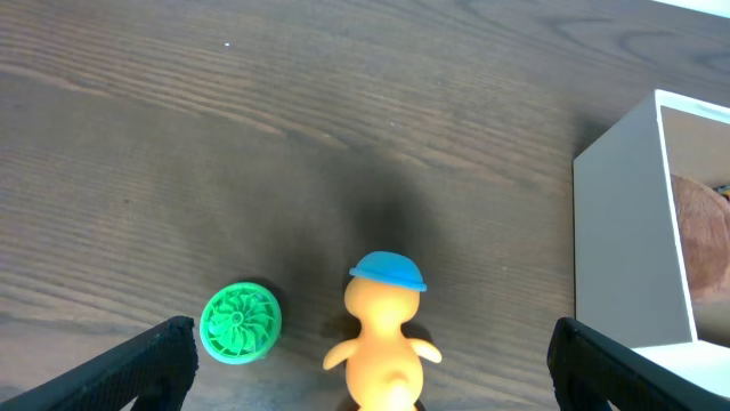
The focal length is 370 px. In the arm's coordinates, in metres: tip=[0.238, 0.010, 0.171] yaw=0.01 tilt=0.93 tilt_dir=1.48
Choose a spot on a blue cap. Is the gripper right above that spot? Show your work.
Blue cap: at (386, 267)
Going straight down, the gripper lands at: (331, 370)
Gap right in the image ~ 0.032 m
Gap up in the image ~ 0.062 m
Image right, in the arm's axes = (cos(yaw), sin(yaw)) = (cos(0.01), sin(0.01)) = (1.000, 0.010)
Image up, in the arm's axes = (-sin(yaw), cos(yaw)) = (-0.010, 1.000)
Move = gap right * image right + gap up * image up = 0.032 * (1.000, 0.010) + 0.062 * (-0.010, 1.000) = (0.031, 0.062) m
New position = tip + move = (0.238, 0.010) + (0.031, 0.062) = (0.269, 0.072) m
Length of the move = sqrt(0.031**2 + 0.062**2) = 0.069 m
Lined up (within 0.02 m)? 0.069 >= 0.02, so no
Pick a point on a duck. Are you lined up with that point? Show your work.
Duck: at (383, 370)
Going straight down, the gripper lands at: (331, 370)
Gap right in the image ~ 0.029 m
Gap up in the image ~ -0.001 m
Image right, in the arm's axes = (cos(yaw), sin(yaw)) = (cos(0.01), sin(0.01)) = (1.000, 0.010)
Image up, in the arm's axes = (-sin(yaw), cos(yaw)) = (-0.010, 1.000)
Move = gap right * image right + gap up * image up = 0.029 * (1.000, 0.010) + (-0.001) * (-0.010, 1.000) = (0.029, -0.001) m
New position = tip + move = (0.238, 0.010) + (0.029, -0.001) = (0.267, 0.009) m
Length of the move = sqrt(0.029**2 + (-0.001)**2) = 0.029 m
Lined up (within 0.02 m)? 0.029 >= 0.02, so no
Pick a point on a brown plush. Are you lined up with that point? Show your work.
Brown plush: at (703, 207)
Going straight down, the gripper lands at: (331, 370)
Gap right in the image ~ 0.243 m
Gap up in the image ~ 0.100 m
Image right, in the arm's axes = (cos(yaw), sin(yaw)) = (cos(0.01), sin(0.01)) = (1.000, 0.010)
Image up, in the arm's axes = (-sin(yaw), cos(yaw)) = (-0.010, 1.000)
Move = gap right * image right + gap up * image up = 0.243 * (1.000, 0.010) + 0.100 * (-0.010, 1.000) = (0.242, 0.102) m
New position = tip + move = (0.238, 0.010) + (0.242, 0.102) = (0.480, 0.112) m
Length of the move = sqrt(0.242**2 + 0.102**2) = 0.263 m
Lined up (within 0.02 m)? 0.263 >= 0.02, so no
